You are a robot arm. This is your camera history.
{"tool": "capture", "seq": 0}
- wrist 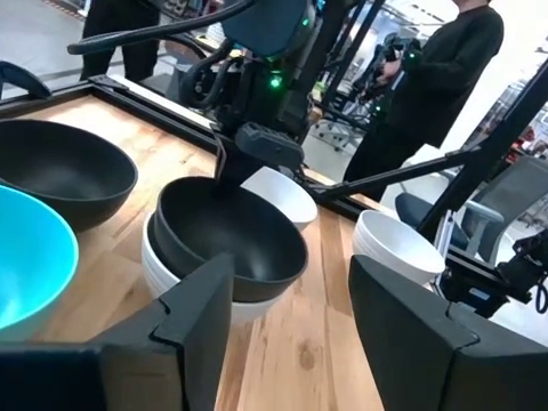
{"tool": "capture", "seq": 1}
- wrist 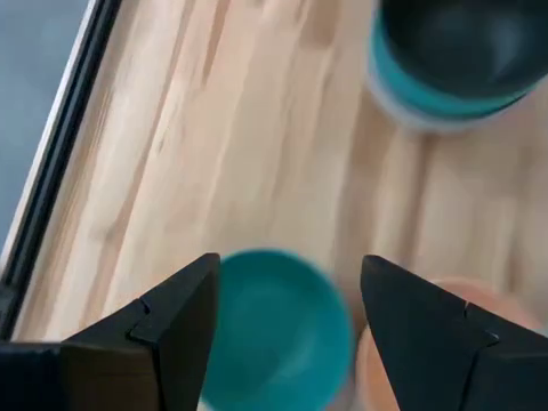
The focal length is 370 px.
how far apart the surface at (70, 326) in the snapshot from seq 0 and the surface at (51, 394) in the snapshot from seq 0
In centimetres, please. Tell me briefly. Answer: Roughly 31.5 cm in a straight line.
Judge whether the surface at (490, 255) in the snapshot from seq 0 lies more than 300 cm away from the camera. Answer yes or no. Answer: no
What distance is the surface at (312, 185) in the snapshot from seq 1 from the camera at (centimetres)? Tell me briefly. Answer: Looks like 40.8 cm.
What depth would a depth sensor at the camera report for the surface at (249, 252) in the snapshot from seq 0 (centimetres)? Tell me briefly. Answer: Somewhere near 39.4 cm.
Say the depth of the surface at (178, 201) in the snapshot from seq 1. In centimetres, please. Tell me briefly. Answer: 41.7 cm from the camera.
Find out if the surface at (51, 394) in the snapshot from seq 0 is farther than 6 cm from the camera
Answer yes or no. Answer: no
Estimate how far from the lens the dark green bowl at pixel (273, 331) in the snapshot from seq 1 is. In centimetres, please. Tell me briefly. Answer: Estimated at 37.0 cm.
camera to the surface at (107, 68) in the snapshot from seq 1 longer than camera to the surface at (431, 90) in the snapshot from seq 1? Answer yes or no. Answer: yes
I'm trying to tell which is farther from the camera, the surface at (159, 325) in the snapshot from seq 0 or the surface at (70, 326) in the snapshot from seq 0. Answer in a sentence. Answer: The farther one is the surface at (70, 326) in the snapshot from seq 0.
